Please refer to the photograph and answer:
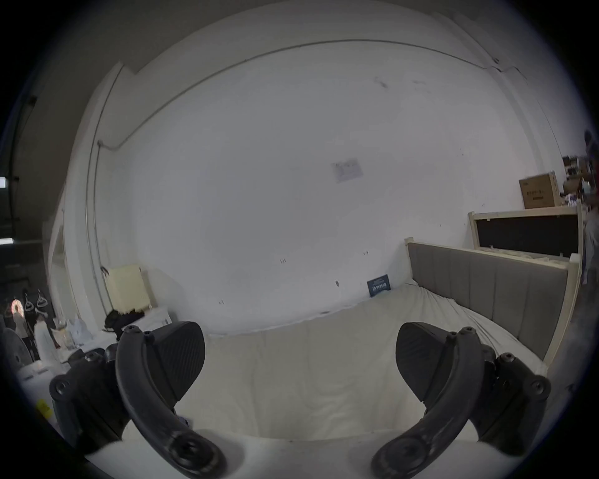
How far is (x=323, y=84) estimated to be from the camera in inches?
47.90

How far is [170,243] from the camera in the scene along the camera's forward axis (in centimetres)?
138.6

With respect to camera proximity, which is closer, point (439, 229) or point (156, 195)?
point (439, 229)

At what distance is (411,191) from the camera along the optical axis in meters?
1.224

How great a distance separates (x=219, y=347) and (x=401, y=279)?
4.848 ft

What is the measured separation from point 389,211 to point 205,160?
159.1cm

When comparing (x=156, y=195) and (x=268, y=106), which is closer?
(x=268, y=106)

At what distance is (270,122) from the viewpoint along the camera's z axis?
1.268 metres

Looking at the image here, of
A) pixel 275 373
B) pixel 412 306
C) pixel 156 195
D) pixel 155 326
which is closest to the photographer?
pixel 275 373

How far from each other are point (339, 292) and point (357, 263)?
0.254m

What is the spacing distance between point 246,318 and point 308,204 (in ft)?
3.420

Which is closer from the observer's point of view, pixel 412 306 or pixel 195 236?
pixel 412 306

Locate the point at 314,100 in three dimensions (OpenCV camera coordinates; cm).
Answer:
(12.6, -120.9, 123.3)

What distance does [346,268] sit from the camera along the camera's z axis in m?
1.281

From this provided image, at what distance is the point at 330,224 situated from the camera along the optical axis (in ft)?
4.194

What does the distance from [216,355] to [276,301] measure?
24.12 inches

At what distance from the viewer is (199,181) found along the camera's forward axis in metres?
1.334

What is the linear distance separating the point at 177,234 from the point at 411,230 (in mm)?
2019

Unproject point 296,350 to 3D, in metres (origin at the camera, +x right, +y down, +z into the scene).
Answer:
(-0.014, 0.607, 0.857)

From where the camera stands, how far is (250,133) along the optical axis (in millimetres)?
1284

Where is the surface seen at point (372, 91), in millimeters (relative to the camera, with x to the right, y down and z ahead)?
(686, -1398, 1191)

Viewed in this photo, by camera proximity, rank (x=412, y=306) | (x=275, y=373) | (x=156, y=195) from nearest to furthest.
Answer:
(x=275, y=373) < (x=412, y=306) < (x=156, y=195)

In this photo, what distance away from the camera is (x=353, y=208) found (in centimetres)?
126.2
